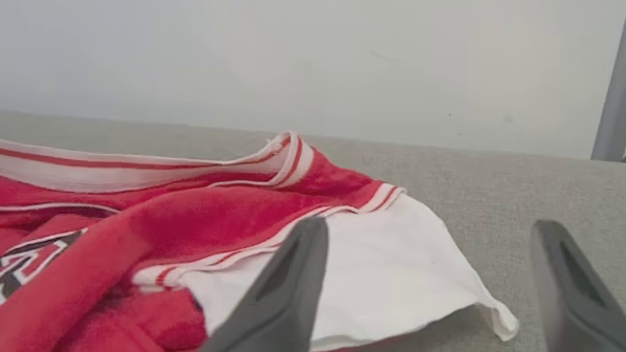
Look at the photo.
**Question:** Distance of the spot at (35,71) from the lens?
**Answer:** 0.632 metres

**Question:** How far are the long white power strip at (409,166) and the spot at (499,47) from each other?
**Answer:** no long white power strip visible

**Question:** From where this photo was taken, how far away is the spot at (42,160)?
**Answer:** 0.293 metres

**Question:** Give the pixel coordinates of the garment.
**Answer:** (67,260)

